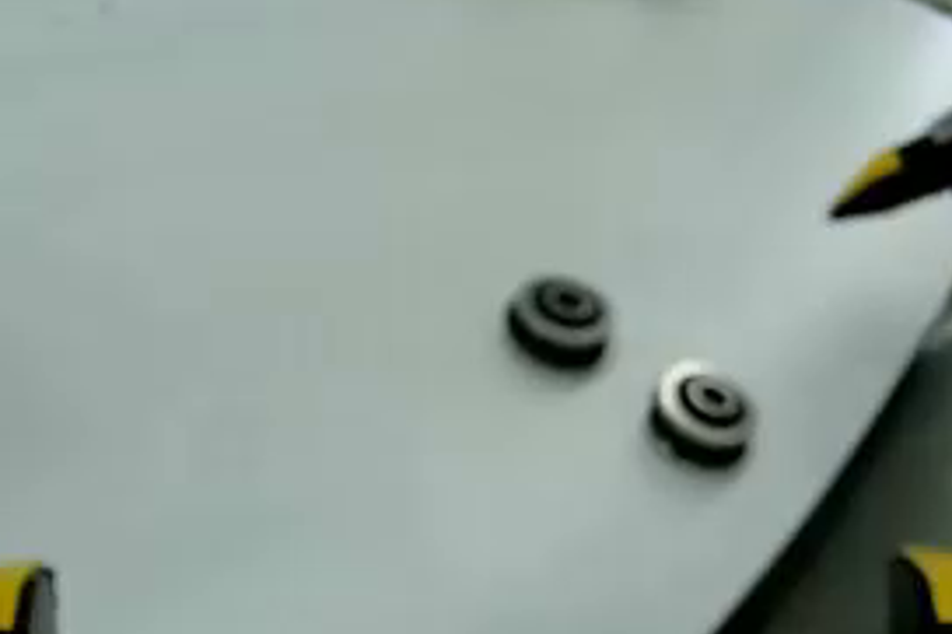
Set the gripper width for the small round metal wheel at (x=561, y=324): how wide is it in meters?
About 0.041 m, judging by the image.
